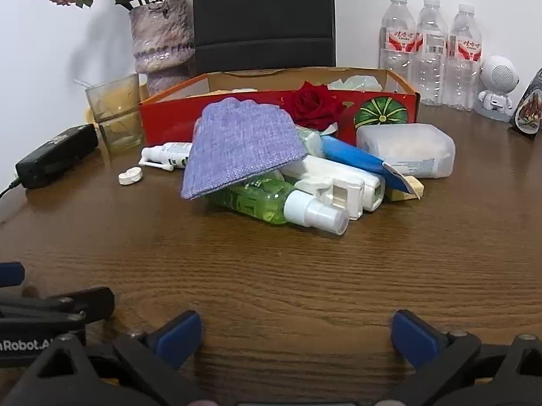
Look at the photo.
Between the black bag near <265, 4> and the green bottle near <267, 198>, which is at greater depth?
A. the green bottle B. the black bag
B. the black bag
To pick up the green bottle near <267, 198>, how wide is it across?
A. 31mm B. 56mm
A. 31mm
